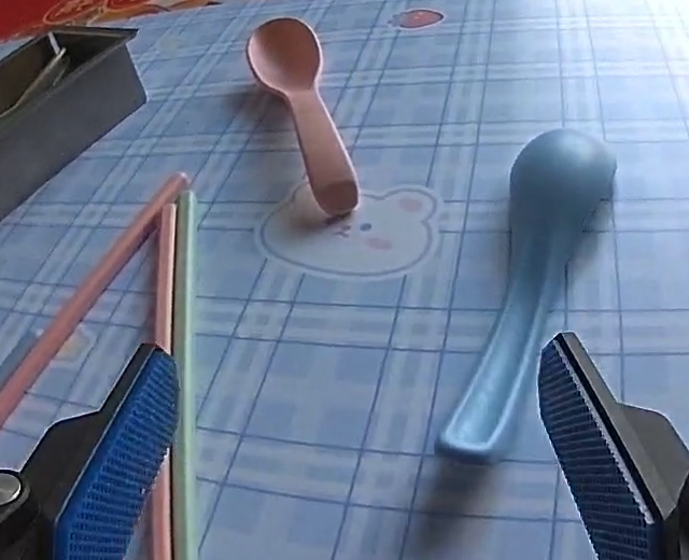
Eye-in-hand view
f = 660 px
camera depth of the spot at (x=102, y=245): 26 centimeters
the spot at (x=66, y=211) camera range: 29 centimeters
closer: the spot at (x=89, y=111) or the spot at (x=365, y=317): The spot at (x=365, y=317)
estimated depth of the spot at (x=473, y=82): 29 centimeters
camera range to the spot at (x=90, y=508): 8 centimeters
the spot at (x=97, y=400) depth from viewpoint: 20 centimeters
